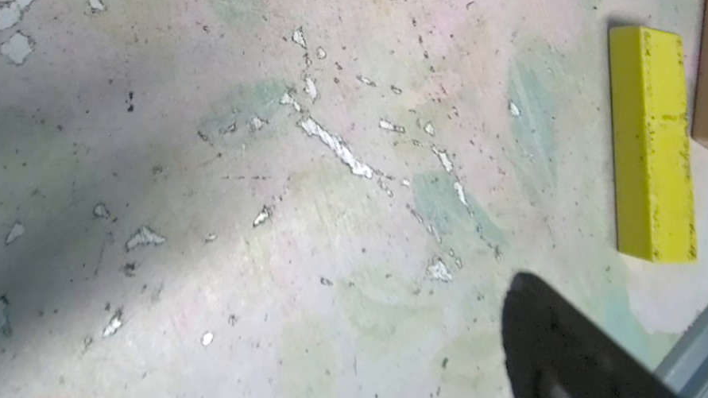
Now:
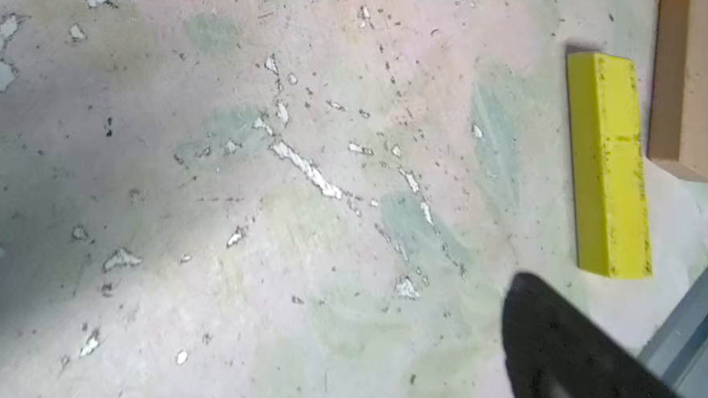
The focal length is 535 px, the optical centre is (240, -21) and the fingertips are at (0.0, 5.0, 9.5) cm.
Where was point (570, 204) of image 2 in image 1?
[610, 184]
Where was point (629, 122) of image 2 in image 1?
[675, 100]
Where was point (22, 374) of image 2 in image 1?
[44, 354]
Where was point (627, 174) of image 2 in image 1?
[672, 154]
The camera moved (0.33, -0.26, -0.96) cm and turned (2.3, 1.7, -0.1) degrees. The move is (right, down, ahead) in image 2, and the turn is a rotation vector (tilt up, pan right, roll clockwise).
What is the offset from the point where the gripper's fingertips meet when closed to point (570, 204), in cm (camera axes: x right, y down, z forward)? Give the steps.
Same point in image 1: (610, 184)
Lens distortion: small
Without the rotation = (610, 184) rotated by (-2.3, -1.7, 0.1) degrees = (592, 205)
Shift in x = 592 - 570 = 22 px
Pixels from centre = 592 - 240 = 352 px
Depth = (focal length * move right - pixels from centre * move ahead) / shift = (535 * 0.33 - 352 * (-0.96)) / 22 = (176.55 - (-337.92)) / 22 = 514.47 / 22 = 23.4 cm
Right of the camera: about 14.5 cm
Down from the camera: about 9.2 cm
From the fingertips = (right, down, depth) - fingertips = (14.5, 9.2, 23.4) - (0.0, 5.0, 9.5) = (14.5, 4.2, 13.9) cm
Would closing now pinch that exact spot? no
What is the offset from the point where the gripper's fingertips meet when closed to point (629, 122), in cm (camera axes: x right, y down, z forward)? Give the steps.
Same point in image 1: (675, 100)
Lens distortion: small
Without the rotation = (675, 100) rotated by (-2.3, -1.7, 0.1) degrees = (653, 120)
Shift in x = 653 - 629 = 24 px
Pixels from centre = 653 - 240 = 413 px
Depth = (focal length * move right - pixels from centre * move ahead) / shift = (535 * 0.33 - 413 * (-0.96)) / 24 = (176.55 - (-396.48)) / 24 = 573.03 / 24 = 23.9 cm
Right of the camera: about 17.5 cm
Down from the camera: about 6.0 cm
From the fingertips = (right, down, depth) - fingertips = (17.5, 6.0, 23.9) - (0.0, 5.0, 9.5) = (17.5, 1.0, 14.4) cm
Would closing now pinch that exact spot? no
